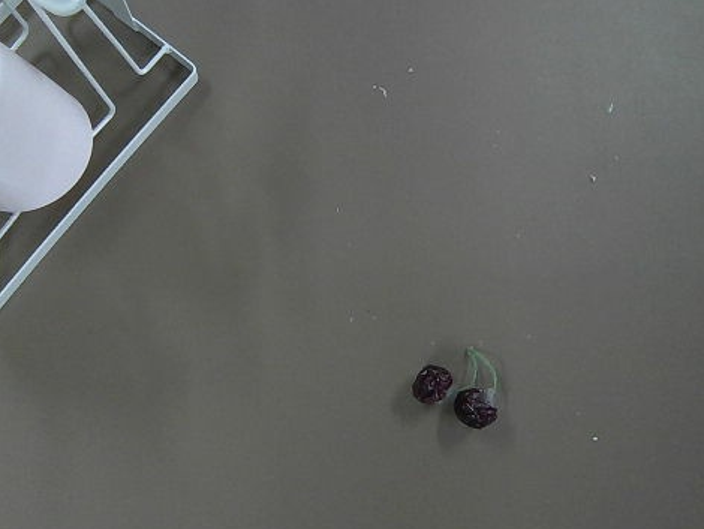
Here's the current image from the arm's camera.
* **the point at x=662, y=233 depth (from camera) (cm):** 49
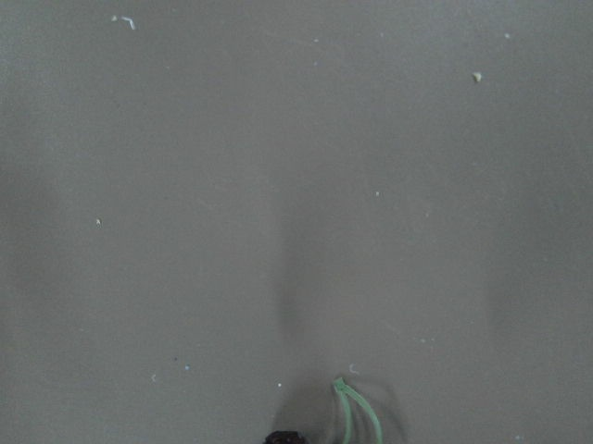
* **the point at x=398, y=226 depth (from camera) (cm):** 19
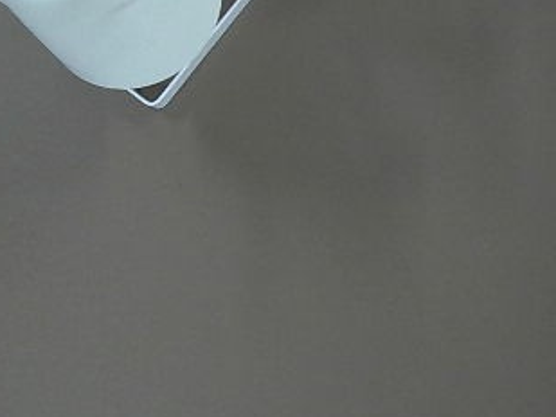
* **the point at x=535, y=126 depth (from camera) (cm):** 40
